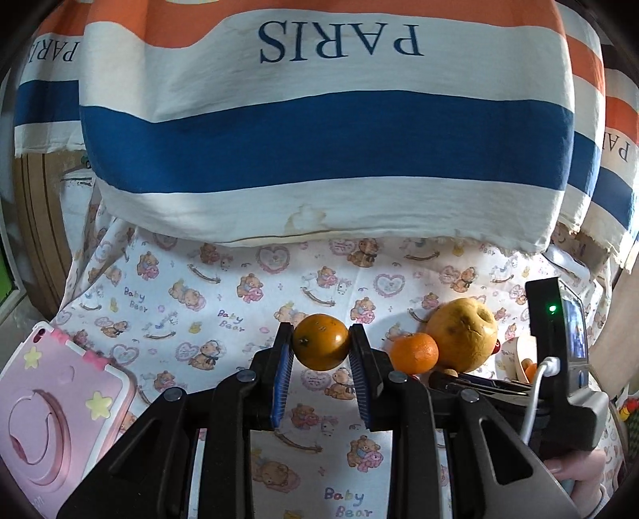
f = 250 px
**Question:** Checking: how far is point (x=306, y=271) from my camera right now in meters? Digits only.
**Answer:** 0.263

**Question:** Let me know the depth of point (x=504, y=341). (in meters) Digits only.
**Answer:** 0.291

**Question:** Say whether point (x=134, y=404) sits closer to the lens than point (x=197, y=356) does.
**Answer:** yes

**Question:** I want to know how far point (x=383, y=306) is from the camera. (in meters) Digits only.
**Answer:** 0.281

